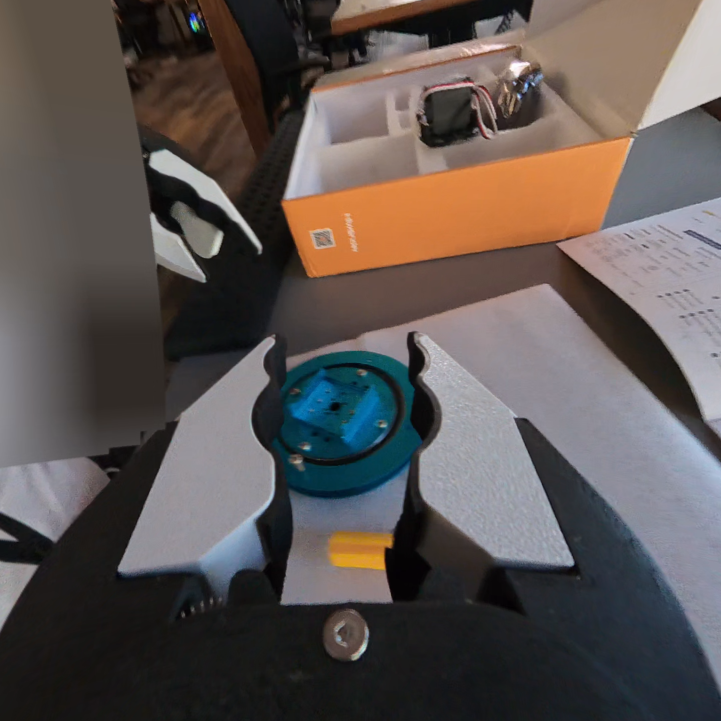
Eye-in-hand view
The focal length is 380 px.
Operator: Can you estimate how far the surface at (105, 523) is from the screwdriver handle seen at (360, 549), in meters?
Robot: roughly 0.156 m
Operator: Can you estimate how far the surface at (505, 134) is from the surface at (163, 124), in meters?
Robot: roughly 4.423 m
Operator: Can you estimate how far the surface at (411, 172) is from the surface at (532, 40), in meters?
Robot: roughly 0.260 m
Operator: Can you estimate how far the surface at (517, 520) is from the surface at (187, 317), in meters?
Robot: roughly 0.364 m
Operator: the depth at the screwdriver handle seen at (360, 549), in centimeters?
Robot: roughly 19.8 cm
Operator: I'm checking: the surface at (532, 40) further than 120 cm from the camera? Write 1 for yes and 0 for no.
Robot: 0
